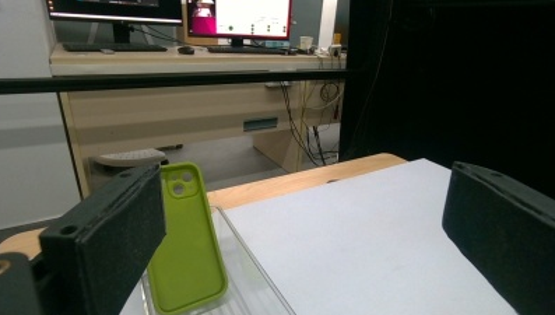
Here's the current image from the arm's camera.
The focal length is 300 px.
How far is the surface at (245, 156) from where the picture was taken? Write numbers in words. Two hundred twenty-six centimetres
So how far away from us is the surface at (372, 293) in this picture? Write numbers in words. Thirty-five centimetres
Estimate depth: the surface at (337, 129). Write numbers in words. Two hundred thirteen centimetres
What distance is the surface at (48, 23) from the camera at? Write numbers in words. One hundred twenty-seven centimetres
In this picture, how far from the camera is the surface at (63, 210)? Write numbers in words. One hundred thirty-two centimetres
